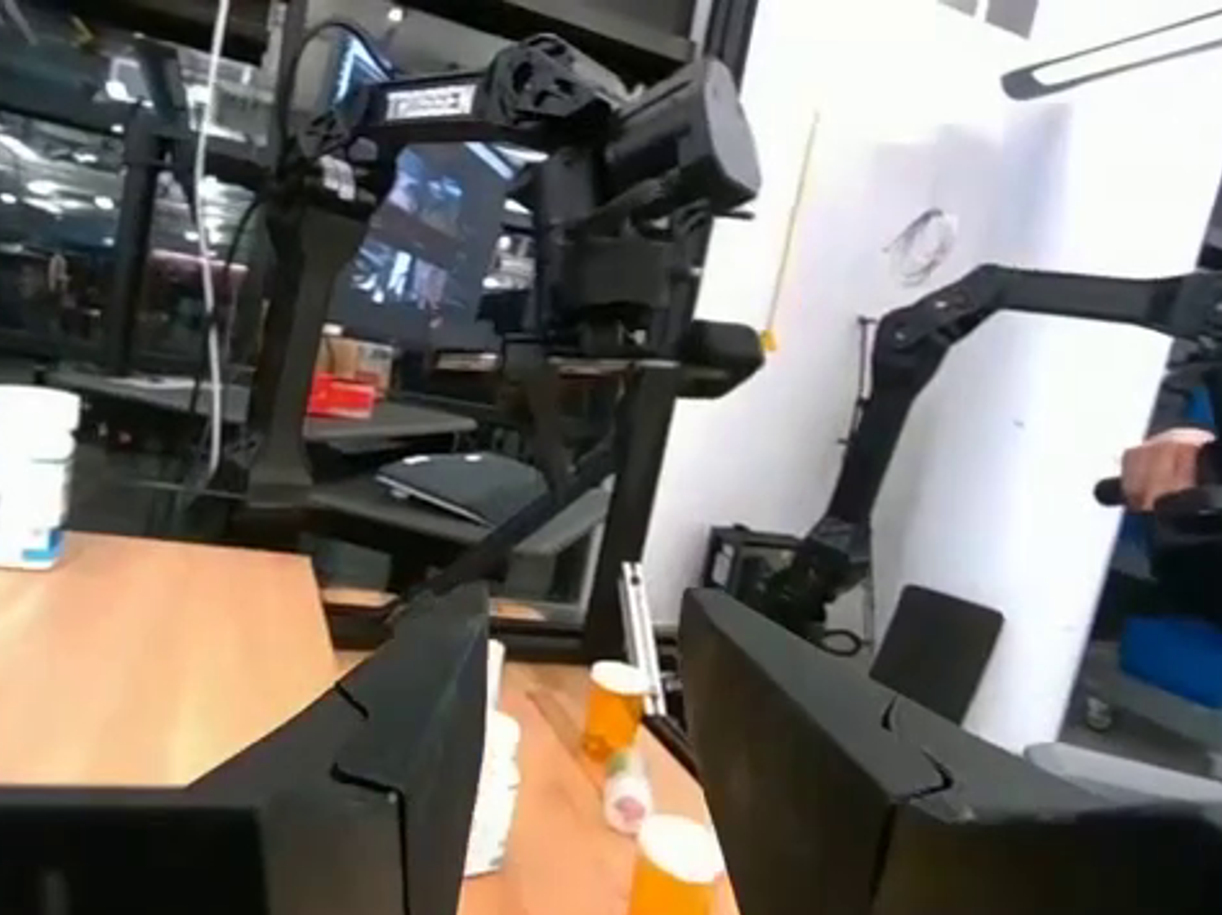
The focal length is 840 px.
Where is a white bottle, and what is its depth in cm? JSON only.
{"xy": [24, 465], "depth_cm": 37.6}
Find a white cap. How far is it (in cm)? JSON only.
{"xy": [42, 408], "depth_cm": 37.8}
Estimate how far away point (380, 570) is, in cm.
104.7
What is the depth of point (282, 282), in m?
0.68
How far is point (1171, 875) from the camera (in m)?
0.04
